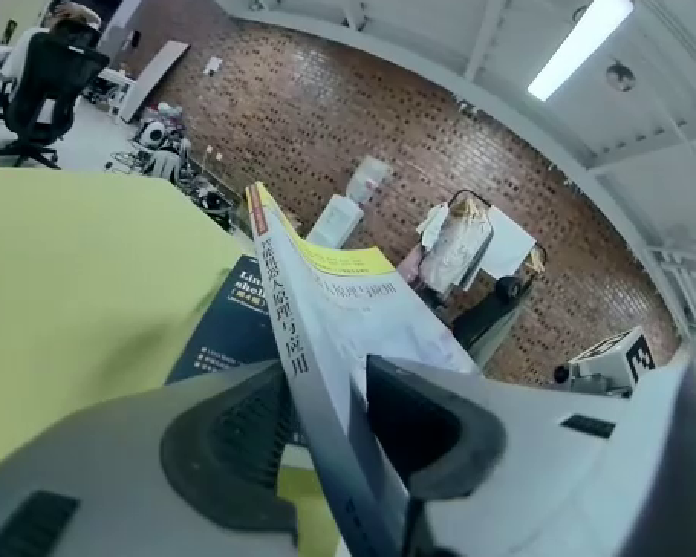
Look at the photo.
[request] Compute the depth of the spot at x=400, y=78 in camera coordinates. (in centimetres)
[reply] About 199.3 centimetres.
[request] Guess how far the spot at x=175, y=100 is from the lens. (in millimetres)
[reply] About 2440 millimetres.
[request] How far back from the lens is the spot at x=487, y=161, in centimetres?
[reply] About 204.2 centimetres.
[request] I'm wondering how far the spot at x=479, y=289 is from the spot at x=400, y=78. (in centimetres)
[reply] About 244.8 centimetres.
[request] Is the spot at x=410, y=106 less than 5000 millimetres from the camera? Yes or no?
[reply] Yes.
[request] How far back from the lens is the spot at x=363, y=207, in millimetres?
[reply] About 2346 millimetres.
